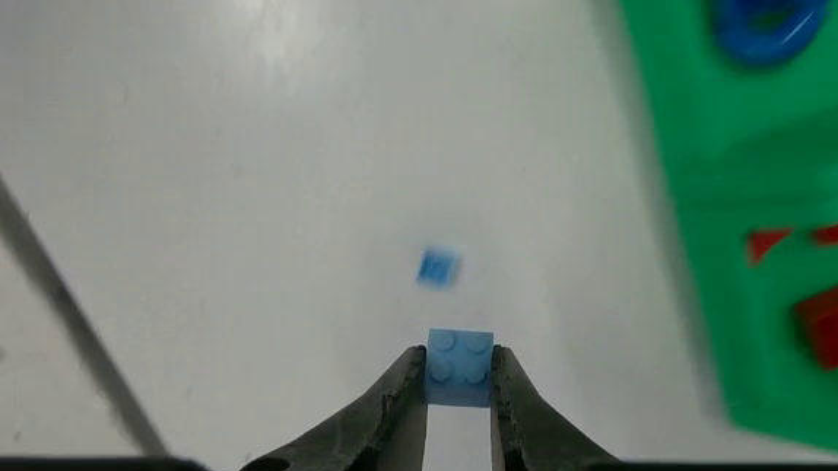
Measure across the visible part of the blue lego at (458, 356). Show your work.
True span ≈ 1.8 cm
Endpoints: (456, 404), (460, 330)
Span in the image = √((460 − 456)² + (404 − 330)²) = 74 px
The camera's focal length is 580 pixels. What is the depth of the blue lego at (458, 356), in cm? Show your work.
Distance = focal length × true span / span in the image = 580 × 1.8 / 74 = 14.1 cm
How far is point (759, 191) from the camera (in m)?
0.223
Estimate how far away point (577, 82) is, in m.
0.270
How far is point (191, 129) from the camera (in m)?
0.274
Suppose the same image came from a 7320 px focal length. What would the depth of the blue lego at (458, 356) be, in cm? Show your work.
Distance = focal length × true span / span in the image = 7320 × 1.8 / 74 = 178.1 cm
